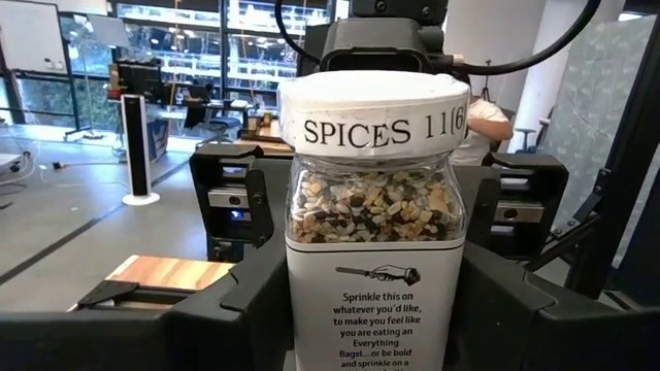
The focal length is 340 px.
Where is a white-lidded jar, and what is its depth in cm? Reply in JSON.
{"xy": [374, 125], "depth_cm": 6.5}
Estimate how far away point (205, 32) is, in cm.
377.2
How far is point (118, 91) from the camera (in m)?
3.406
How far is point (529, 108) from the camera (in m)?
3.393
